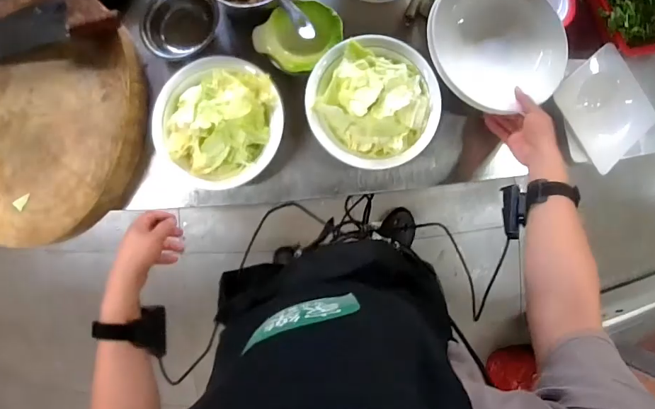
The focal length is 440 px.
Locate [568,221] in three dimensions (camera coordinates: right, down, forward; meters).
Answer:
(0.288, 0.031, 0.468)

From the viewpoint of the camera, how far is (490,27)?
0.637m

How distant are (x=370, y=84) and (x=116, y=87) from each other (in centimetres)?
38.6

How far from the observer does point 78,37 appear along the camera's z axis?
1.905ft

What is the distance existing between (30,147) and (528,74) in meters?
0.826

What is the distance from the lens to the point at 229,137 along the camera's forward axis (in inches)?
23.52

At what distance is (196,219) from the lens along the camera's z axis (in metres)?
1.520

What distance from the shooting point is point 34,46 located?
585mm

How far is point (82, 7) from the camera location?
58.6cm

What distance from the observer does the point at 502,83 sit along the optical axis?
2.040 feet

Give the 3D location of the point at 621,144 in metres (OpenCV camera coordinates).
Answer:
(0.537, -0.084, 0.658)

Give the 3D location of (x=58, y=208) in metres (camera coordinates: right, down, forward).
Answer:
(-0.427, 0.022, 0.604)

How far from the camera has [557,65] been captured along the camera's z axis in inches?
24.56

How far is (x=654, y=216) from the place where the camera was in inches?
65.47

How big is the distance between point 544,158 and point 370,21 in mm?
368
